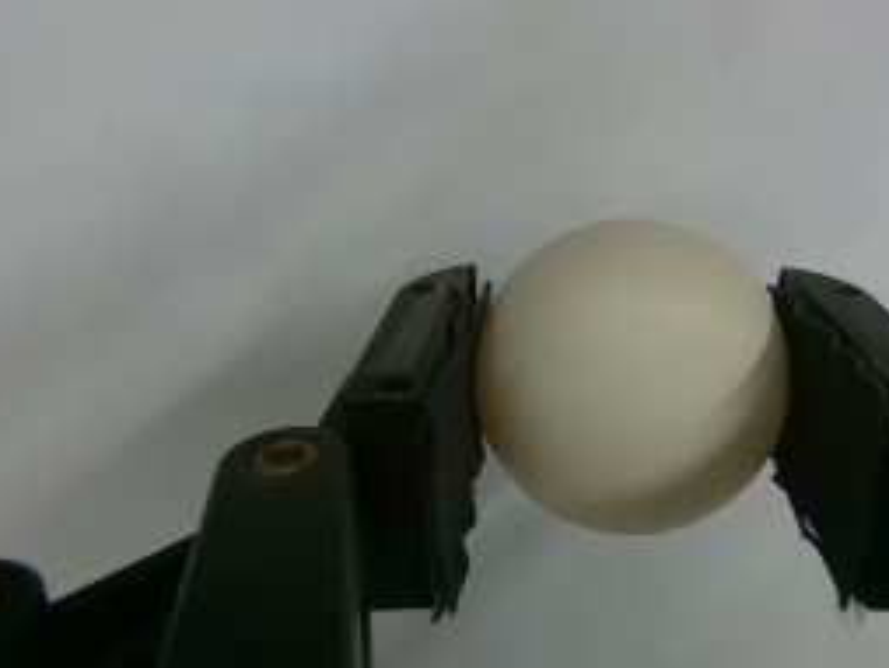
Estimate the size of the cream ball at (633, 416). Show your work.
Real span ≈ 3.7 cm
Endpoints: (633, 222), (633, 533)
Span in the image = 533 - 222 = 311 px
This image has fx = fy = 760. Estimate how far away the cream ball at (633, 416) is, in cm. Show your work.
Distance from the camera = focal length · real span / span in the image = 760 · 3.7 / 311 = 9.0 cm
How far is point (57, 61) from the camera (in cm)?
16.9
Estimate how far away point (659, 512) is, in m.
0.09
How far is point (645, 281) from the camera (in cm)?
8.6
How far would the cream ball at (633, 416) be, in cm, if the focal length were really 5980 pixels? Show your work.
Distance from the camera = focal length · real span / span in the image = 5980 · 3.7 / 311 = 71.1 cm
